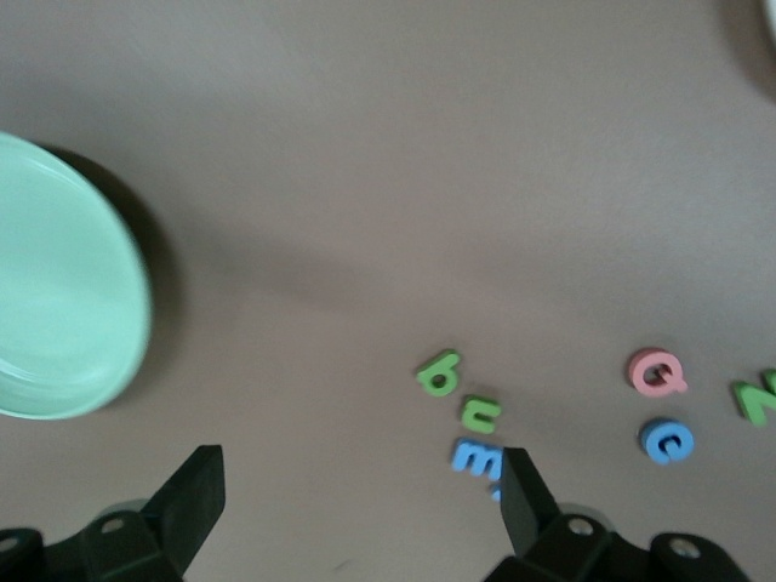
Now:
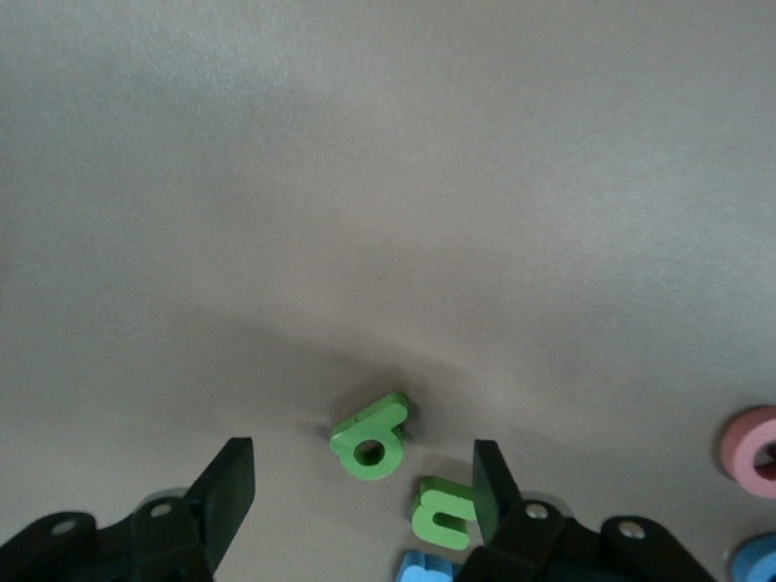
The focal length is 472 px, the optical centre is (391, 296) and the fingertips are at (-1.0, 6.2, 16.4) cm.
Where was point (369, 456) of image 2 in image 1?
[438, 383]
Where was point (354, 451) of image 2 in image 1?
[430, 381]
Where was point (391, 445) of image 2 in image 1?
[450, 377]
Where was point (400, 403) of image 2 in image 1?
[455, 353]
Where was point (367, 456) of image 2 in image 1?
[437, 383]
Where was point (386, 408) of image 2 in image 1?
[447, 356]
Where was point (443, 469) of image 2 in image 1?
[479, 389]
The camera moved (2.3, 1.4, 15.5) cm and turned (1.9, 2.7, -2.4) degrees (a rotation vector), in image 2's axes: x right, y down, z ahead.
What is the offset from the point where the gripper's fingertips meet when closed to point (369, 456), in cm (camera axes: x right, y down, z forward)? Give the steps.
Match in image 1: (438, 383)
Lens distortion: small
Corrected for the turn = (438, 383) rotated by (-1.9, -2.7, 2.4) degrees = (412, 400)
Shift in y = 400 - 456 = -56 px
Pixels from centre = 400 - 296 = 104 px
Depth = (focal length × move down - pixels from centre × move ahead) / shift = (472 × 1.4 - 104 × 15.5) / (-56) = (660.8 - 1612) / (-56) = -951.2 / (-56) = 17.0 cm
Right of the camera = (x - centre x) × depth / focal length = (369 - 391) × 17.0 / 472 = -0.8 cm
Down from the camera = (y - centre y) × depth / focal length = (456 - 296) × 17.0 / 472 = 5.8 cm
Offset = (right, down, depth) - fingertips = (-0.8, 5.8, 17.0) - (-1.0, 6.2, 16.4) = (0.2, -0.4, 0.6) cm
Would closing now pinch that exact spot? maybe
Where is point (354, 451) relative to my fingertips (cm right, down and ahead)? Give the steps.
Match in image 1: (430, 381)
Lens distortion: small
Corrected for the turn = (430, 381) rotated by (-1.9, -2.7, 2.4) degrees = (404, 398)
Shift in y = 398 - 451 = -53 px
Pixels from centre = 398 - 296 = 102 px
Depth = (focal length × move down - pixels from centre × move ahead) / shift = (472 × 1.4 - 102 × 15.5) / (-53) = (660.8 - 1581) / (-53) = -920.2 / (-53) = 17.4 cm
Right of the camera = (x - centre x) × depth / focal length = (354 - 391) × 17.4 / 472 = -1.4 cm
Down from the camera = (y - centre y) × depth / focal length = (451 - 296) × 17.4 / 472 = 5.7 cm
Offset = (right, down, depth) - fingertips = (-1.4, 5.7, 17.4) - (-1.0, 6.2, 16.4) = (-0.4, -0.5, 1.0) cm
Would closing now pinch that exact spot? maybe
